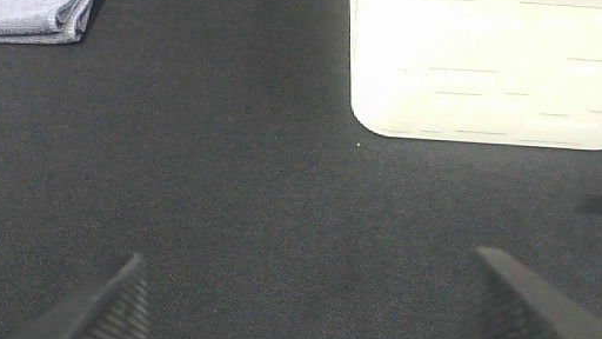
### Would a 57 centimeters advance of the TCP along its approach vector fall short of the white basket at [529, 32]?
no

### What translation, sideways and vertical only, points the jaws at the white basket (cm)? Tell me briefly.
14.3 centimeters to the right and 0.6 centimeters up, roughly.

